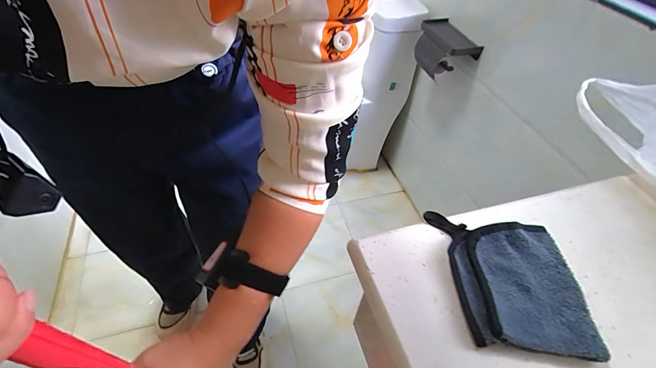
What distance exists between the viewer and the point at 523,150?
2.578 feet

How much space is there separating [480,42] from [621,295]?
673mm

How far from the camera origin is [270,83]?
9.82 inches

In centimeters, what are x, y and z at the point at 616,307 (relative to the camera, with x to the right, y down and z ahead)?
(26.4, 11.4, 30.9)

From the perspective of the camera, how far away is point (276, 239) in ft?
1.066

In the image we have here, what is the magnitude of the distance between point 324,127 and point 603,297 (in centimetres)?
30.4

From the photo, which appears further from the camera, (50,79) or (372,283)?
(372,283)

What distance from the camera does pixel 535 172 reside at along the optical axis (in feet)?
2.516

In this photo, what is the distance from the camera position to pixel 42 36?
0.568 ft

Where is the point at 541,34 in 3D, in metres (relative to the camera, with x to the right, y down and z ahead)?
(0.443, -0.311, 0.706)

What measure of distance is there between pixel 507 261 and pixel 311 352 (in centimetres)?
81.2

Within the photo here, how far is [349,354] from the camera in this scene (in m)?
0.952

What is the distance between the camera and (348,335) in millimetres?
973

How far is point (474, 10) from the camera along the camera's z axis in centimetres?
82.3

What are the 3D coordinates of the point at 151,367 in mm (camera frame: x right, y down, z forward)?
(-153, 159, 287)

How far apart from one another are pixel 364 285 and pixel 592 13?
58.3cm

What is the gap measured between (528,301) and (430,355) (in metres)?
0.103

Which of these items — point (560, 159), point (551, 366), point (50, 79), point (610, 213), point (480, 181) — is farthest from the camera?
point (480, 181)

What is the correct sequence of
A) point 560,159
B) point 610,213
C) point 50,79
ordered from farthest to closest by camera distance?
point 560,159 → point 610,213 → point 50,79

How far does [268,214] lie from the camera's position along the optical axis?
1.077ft

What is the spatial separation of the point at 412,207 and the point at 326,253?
1.339 feet

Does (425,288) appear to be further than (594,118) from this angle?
No
